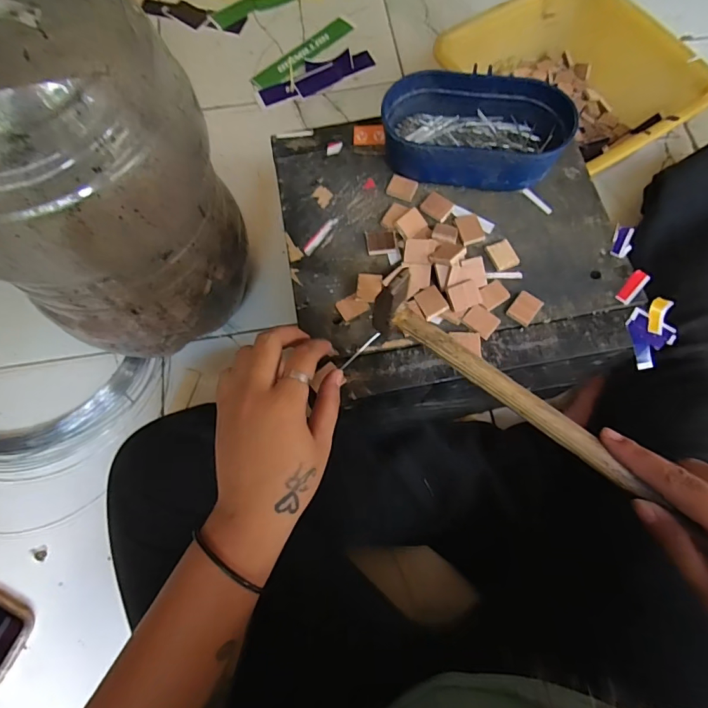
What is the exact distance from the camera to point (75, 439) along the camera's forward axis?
52.0cm

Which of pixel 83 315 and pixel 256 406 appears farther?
pixel 83 315

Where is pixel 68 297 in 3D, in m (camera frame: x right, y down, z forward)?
(-0.254, -0.051, 0.382)

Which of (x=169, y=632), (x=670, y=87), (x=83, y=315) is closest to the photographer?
(x=169, y=632)

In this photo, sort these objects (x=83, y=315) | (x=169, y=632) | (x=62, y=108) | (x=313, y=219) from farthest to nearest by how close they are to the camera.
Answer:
(x=83, y=315) → (x=313, y=219) → (x=62, y=108) → (x=169, y=632)

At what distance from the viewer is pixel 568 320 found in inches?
13.44

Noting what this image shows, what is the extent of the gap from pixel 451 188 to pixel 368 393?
0.20m

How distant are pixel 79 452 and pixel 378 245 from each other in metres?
0.44

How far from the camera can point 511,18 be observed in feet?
1.91

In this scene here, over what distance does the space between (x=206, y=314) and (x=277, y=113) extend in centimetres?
40.4

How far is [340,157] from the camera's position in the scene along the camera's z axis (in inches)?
15.96

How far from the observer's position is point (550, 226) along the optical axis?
370 mm

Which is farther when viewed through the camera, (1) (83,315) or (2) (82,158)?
(1) (83,315)

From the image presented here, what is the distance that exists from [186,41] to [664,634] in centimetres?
100.8

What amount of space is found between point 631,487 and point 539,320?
0.463ft

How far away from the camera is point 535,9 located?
59.1 cm

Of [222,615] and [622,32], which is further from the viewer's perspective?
[622,32]

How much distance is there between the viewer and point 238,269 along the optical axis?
0.50 metres

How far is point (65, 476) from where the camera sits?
0.51 m

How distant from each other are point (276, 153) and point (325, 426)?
0.904 feet

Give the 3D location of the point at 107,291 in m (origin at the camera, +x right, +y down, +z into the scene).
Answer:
(-0.219, -0.056, 0.382)

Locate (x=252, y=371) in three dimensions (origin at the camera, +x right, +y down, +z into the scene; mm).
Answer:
(-63, 11, 267)

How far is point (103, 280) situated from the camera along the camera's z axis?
1.200 ft
